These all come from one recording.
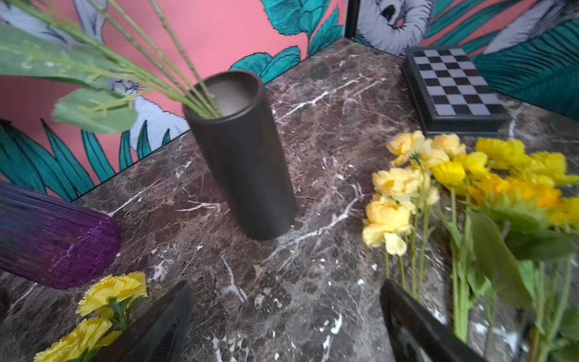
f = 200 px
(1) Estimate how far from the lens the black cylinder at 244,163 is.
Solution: 0.187 m
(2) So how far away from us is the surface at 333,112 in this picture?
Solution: 0.461 m
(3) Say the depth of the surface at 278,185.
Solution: 0.239 m
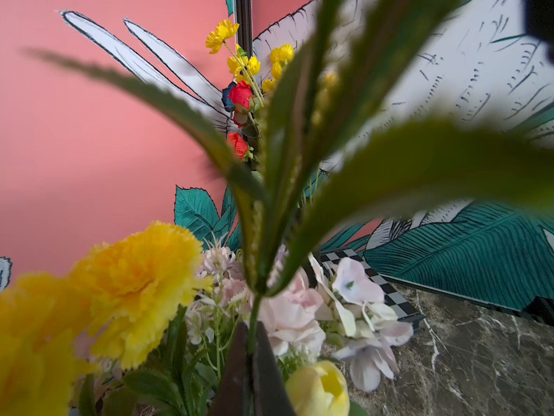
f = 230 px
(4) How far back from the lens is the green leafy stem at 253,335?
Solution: 0.084 m
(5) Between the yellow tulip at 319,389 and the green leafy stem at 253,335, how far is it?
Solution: 0.059 m
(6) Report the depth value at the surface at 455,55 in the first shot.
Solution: 0.466 m
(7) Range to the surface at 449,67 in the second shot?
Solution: 0.507 m
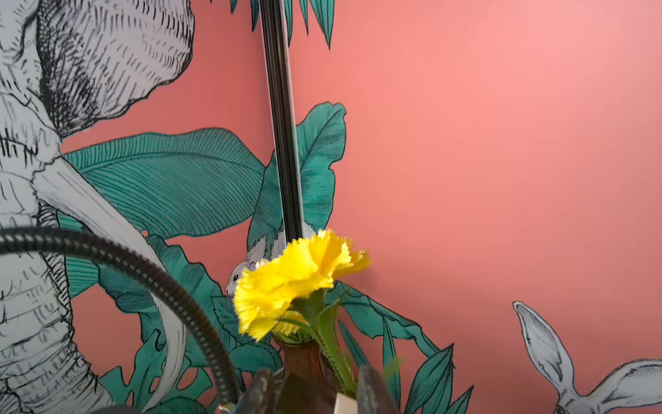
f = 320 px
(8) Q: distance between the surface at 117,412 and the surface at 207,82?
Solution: 0.527 m
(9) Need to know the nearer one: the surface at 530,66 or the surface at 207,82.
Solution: the surface at 530,66
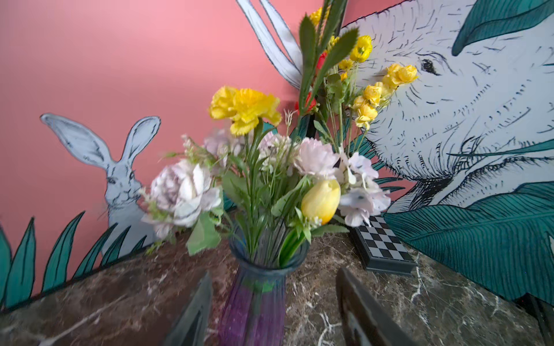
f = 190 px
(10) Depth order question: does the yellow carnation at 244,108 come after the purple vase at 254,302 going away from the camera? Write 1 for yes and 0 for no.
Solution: 0
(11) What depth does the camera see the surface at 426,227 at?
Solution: 0.635 m
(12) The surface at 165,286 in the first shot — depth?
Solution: 0.295 m
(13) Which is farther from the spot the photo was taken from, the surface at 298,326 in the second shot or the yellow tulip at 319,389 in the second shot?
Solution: the surface at 298,326 in the second shot
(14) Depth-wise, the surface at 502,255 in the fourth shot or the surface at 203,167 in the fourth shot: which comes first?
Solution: the surface at 203,167 in the fourth shot
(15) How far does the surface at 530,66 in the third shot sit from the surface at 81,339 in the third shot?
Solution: 0.728 m
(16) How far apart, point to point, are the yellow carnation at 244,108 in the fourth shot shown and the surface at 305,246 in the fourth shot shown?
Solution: 0.161 m
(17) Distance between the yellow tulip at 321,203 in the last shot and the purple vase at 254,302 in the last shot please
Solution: 0.160 m
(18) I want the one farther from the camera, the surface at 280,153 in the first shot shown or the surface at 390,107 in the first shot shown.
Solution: the surface at 390,107 in the first shot shown
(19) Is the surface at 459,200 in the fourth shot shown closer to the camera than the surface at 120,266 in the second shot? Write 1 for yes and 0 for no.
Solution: 0
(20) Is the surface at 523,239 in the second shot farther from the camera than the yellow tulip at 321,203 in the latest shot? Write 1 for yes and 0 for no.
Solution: 1
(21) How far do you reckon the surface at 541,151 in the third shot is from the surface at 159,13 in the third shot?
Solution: 0.585 m
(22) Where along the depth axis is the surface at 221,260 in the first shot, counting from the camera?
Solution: 0.307 m
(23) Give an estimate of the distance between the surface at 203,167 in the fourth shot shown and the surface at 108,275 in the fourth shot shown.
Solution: 0.386 m
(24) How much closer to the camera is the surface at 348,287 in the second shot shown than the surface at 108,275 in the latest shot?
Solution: 0.213 m
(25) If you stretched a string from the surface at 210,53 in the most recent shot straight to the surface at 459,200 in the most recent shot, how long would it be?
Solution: 0.774 m
